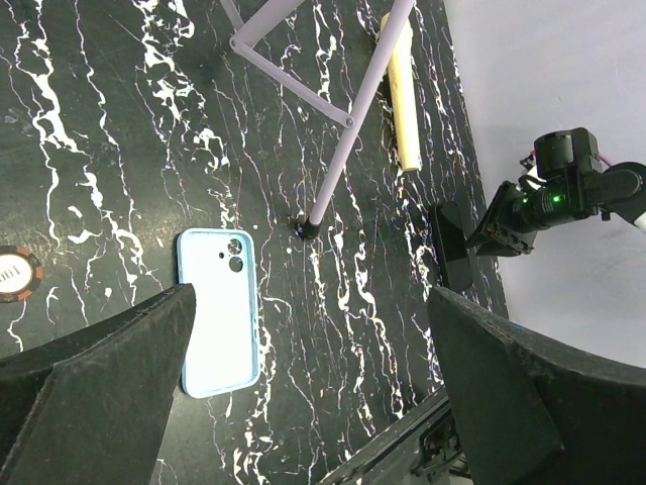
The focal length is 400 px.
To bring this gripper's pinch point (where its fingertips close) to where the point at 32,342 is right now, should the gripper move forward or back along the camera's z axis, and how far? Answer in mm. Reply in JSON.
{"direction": "forward", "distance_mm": 130}

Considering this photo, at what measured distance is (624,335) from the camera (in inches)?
26.41

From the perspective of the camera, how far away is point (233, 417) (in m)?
0.37

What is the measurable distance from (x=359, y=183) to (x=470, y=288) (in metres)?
0.31

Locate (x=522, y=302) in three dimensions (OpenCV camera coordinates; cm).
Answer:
(41.0, 11.3, 77.9)

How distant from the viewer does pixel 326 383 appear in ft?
1.49

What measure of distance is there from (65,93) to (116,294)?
0.17 metres

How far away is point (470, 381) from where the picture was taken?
110 mm

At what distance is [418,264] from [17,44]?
0.52 metres

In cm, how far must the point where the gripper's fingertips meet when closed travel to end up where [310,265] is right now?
30.9

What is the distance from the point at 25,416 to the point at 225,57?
0.42 metres

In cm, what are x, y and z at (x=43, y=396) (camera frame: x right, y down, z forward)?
(-4.6, 2.6, 6.7)

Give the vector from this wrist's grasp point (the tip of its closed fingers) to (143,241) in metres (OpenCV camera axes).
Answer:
(-0.146, -0.021, 0.189)

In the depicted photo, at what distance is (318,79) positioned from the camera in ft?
1.65

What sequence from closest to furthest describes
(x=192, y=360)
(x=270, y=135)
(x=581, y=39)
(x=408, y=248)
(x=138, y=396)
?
1. (x=138, y=396)
2. (x=192, y=360)
3. (x=270, y=135)
4. (x=408, y=248)
5. (x=581, y=39)

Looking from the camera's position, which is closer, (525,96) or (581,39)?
(581,39)

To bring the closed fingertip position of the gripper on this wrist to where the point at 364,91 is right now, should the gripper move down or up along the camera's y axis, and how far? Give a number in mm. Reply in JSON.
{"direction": "up", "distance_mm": 142}

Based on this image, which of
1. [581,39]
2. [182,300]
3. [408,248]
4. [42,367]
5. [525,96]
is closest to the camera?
[42,367]

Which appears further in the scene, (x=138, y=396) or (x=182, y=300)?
(x=182, y=300)

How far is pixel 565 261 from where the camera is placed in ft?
2.34

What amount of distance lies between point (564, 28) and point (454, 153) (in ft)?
0.88

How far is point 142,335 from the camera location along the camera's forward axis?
0.10 m

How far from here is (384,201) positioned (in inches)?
22.14

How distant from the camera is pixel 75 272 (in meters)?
0.30

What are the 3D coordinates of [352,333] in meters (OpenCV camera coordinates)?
(0.046, 0.109, 0.491)

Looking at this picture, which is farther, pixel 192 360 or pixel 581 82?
pixel 581 82

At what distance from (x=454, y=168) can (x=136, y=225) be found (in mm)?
560
